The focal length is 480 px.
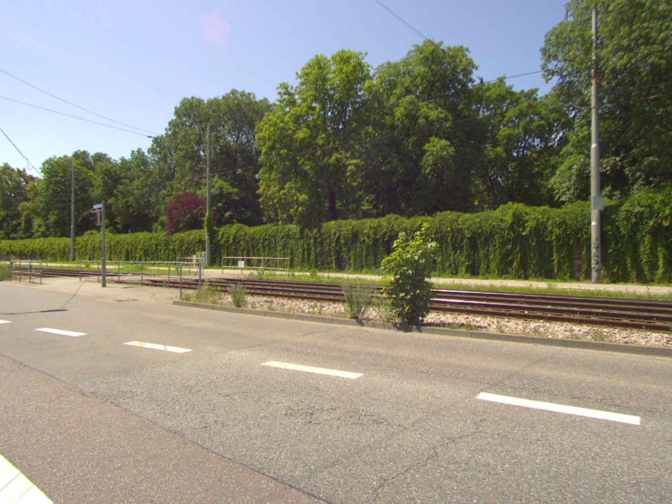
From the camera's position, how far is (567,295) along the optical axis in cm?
1523

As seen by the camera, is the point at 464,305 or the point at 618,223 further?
the point at 618,223

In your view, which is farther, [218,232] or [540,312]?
[218,232]

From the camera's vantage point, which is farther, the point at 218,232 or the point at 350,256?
the point at 218,232

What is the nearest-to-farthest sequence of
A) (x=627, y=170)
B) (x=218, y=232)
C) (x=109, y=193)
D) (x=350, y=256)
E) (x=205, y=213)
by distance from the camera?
(x=627, y=170) → (x=350, y=256) → (x=218, y=232) → (x=205, y=213) → (x=109, y=193)

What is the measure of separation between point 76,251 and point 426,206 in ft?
131

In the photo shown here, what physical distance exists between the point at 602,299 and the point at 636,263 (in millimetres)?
6156

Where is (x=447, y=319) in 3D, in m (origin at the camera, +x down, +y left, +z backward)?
(1.40, -2.39, -10.47)

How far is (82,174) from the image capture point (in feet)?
213

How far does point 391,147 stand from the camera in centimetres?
3188

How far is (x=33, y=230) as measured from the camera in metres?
64.2

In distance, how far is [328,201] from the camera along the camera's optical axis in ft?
115

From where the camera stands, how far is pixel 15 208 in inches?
2971

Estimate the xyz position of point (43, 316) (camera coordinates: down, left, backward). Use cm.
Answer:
(149, 702, -1141)

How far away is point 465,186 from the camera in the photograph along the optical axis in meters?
32.3

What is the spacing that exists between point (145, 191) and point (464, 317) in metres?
49.1

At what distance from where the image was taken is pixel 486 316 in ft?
37.3

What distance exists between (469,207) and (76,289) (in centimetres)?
2477

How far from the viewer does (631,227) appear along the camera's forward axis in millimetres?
18619

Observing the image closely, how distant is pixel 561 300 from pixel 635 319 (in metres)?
3.83

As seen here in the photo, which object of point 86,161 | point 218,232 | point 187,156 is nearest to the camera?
point 218,232

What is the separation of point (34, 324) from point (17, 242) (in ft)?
216

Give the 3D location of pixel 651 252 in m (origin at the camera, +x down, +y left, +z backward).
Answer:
(0.01, -11.77, -18.24)
